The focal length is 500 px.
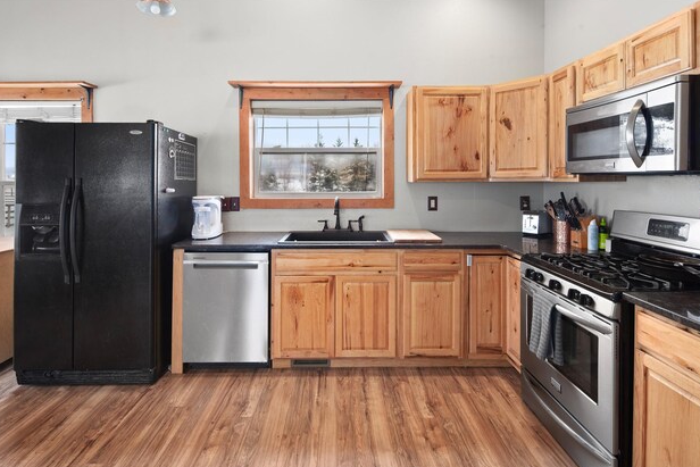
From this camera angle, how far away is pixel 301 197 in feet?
13.2

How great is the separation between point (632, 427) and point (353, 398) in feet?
5.00

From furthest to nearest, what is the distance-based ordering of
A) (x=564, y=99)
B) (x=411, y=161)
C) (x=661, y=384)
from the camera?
(x=411, y=161) > (x=564, y=99) > (x=661, y=384)

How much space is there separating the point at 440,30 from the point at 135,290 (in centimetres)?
296

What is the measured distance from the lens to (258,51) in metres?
3.92

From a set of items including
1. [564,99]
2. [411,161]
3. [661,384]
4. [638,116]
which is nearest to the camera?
[661,384]

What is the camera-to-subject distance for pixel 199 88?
3.94 meters

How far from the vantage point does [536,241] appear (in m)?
3.43

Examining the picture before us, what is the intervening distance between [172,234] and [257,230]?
0.76 meters

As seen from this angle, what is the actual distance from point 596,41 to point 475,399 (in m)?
2.42

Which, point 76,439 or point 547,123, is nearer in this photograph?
point 76,439

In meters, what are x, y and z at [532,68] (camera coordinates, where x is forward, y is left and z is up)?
(3.96, -1.46, 1.31)

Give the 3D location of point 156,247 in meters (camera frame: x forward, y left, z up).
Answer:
(3.17, 1.23, -0.09)

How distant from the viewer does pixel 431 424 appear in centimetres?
260

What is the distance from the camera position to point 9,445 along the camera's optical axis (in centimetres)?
240

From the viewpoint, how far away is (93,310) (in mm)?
3146

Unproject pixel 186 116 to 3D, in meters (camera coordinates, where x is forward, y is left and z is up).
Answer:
(3.95, 1.29, 0.93)

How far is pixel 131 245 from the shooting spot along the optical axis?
313 centimetres

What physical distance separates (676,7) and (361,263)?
7.24 feet

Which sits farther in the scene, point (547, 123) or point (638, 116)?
point (547, 123)

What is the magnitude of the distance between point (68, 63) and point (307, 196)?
2.15 meters

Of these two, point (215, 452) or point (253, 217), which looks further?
point (253, 217)

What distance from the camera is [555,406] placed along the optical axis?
2.36 m
